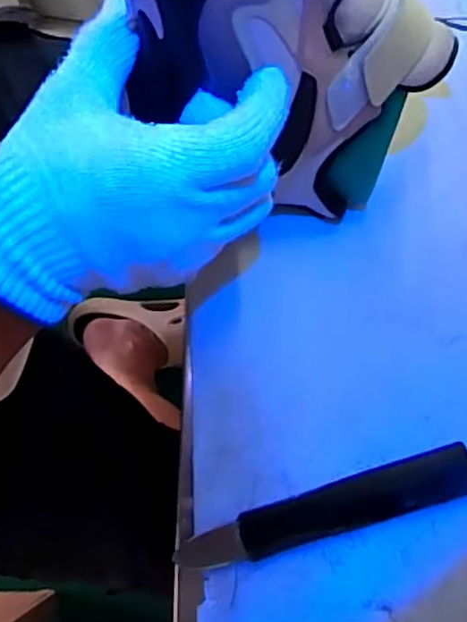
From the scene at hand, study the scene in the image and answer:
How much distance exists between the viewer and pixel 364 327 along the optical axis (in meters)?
0.379

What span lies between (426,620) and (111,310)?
76.3 centimetres

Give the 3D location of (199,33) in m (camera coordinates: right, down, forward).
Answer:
(-0.014, -0.121, 0.287)

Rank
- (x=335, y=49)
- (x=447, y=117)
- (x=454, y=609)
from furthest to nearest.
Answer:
(x=447, y=117), (x=454, y=609), (x=335, y=49)

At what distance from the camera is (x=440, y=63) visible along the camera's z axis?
0.318 meters

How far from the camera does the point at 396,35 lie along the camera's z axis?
1.010 ft

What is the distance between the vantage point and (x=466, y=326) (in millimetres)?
374

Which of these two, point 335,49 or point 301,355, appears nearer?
point 335,49

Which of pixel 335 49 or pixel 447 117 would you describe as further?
pixel 447 117

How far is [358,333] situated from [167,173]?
6.66 inches

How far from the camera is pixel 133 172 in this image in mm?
259

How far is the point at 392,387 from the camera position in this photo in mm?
369

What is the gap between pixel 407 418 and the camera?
1.196ft

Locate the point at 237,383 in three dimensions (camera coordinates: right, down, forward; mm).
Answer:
(3, 43, 372)

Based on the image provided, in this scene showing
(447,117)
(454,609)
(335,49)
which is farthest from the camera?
(447,117)

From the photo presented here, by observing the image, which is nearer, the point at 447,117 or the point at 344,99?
the point at 344,99

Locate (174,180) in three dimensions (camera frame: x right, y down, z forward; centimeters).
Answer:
(-2.3, -5.2, 26.2)

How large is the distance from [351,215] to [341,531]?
18.5cm

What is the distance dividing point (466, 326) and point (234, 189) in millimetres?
176

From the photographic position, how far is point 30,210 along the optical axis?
0.282 m

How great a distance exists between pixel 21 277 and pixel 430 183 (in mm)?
245

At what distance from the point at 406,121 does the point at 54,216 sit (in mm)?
234

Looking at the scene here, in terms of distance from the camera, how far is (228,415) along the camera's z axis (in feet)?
1.202
